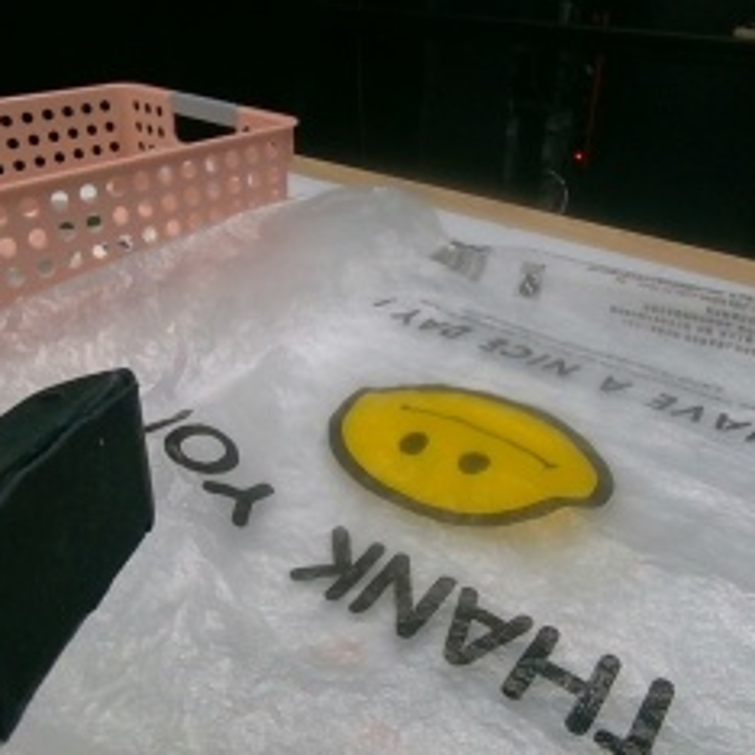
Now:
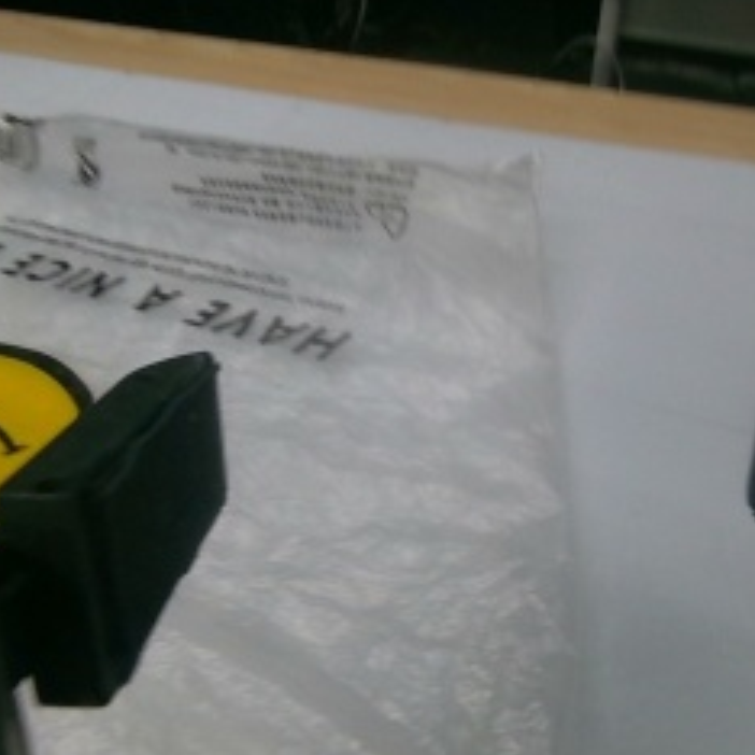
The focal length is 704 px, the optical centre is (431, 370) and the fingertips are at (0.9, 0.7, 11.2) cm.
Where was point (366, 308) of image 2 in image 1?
out of view
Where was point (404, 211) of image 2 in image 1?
out of view
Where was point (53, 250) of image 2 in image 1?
[513, 338]
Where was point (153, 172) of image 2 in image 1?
[594, 295]
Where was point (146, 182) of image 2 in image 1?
[584, 301]
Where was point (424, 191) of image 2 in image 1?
out of view
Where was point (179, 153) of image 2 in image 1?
[628, 284]
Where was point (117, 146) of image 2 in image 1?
[562, 273]
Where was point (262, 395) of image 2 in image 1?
[729, 465]
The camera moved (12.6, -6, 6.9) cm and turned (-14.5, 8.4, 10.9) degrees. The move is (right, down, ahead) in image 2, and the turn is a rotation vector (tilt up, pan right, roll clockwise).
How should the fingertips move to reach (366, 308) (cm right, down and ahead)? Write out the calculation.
Same point in image 1: out of view, so can't triangulate
Estimated depth ~ 23.7 cm
Right of the camera = (x - centre x) * depth / focal length = (366 - 431) * 23.7 / 704 = -2.2 cm
Down from the camera = (y - centre y) * depth / focal length = (308 - 370) * 23.7 / 704 = -2.1 cm
Offset = (right, down, depth) - fingertips = (-2.2, -2.1, 23.7) - (0.9, 0.7, 11.2) = (-3.1, -2.8, 12.5) cm
Between the fingers? no
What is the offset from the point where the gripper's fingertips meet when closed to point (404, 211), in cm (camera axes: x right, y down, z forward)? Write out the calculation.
Same point in image 1: out of view, so can't triangulate
Estimated depth ~ 23.8 cm
Right of the camera = (x - centre x) * depth / focal length = (404 - 431) * 23.8 / 704 = -0.9 cm
Down from the camera = (y - centre y) * depth / focal length = (211 - 370) * 23.8 / 704 = -5.4 cm
Offset = (right, down, depth) - fingertips = (-0.9, -5.4, 23.8) - (0.9, 0.7, 11.2) = (-1.8, -6.1, 12.6) cm
Between the fingers? no
